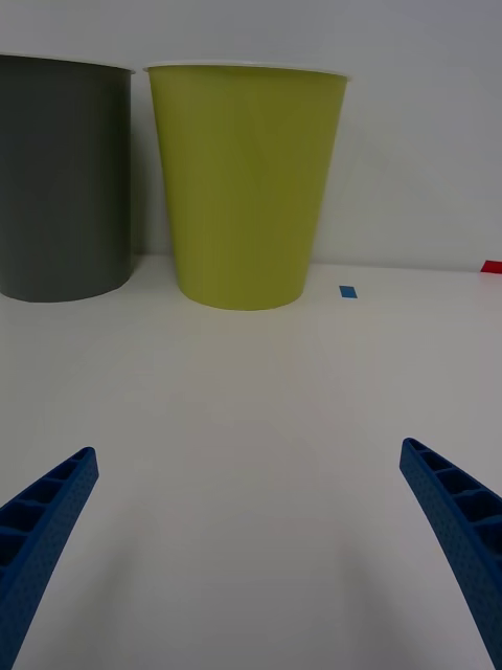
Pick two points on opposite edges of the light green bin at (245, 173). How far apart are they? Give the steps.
Real size ≈ 22.7 cm
Opposite edges: (246, 65), (246, 309)
Apparent size = 309 - 65 = 244 px
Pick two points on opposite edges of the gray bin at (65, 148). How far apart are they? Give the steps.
Real size ≈ 22.6 cm
Opposite edges: (65, 61), (65, 299)
Apparent size = 299 - 61 = 238 px
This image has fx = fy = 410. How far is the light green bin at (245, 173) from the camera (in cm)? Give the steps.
Depth = focal length · real size / apparent size = 410 · 22.7 / 244 = 38.1 cm
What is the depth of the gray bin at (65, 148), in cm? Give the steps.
Depth = focal length · real size / apparent size = 410 · 22.6 / 238 = 38.9 cm
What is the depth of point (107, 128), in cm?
39.8
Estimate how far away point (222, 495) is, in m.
0.239
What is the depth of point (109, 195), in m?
0.433
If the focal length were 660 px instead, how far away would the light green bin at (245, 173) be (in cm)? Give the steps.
Depth = focal length · real size / apparent size = 660 · 22.7 / 244 = 61.4 cm
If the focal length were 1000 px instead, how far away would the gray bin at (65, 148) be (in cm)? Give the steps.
Depth = focal length · real size / apparent size = 1000 · 22.6 / 238 = 95.0 cm
